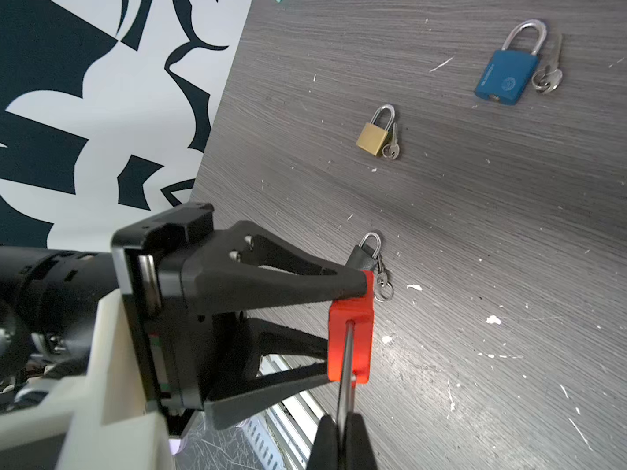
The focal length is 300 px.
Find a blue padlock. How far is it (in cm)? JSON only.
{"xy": [505, 78], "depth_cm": 25.2}
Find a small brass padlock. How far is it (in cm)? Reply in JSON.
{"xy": [372, 138], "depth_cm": 33.5}
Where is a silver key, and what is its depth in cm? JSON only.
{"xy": [546, 78], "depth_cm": 24.2}
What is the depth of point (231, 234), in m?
0.151
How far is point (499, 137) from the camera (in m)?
0.264
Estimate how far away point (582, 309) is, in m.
0.218
